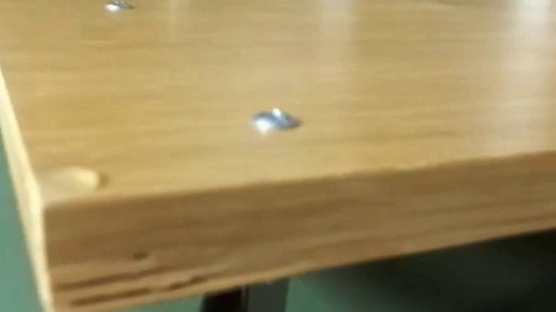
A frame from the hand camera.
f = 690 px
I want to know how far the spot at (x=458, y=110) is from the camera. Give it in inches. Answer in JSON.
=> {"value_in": 6}
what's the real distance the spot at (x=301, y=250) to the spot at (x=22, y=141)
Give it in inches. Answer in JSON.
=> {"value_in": 2}
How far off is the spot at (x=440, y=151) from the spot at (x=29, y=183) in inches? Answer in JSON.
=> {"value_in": 3}
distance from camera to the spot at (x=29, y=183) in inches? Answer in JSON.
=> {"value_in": 4}
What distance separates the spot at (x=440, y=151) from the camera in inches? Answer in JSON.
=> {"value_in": 5}
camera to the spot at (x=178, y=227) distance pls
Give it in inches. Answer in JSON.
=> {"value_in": 4}
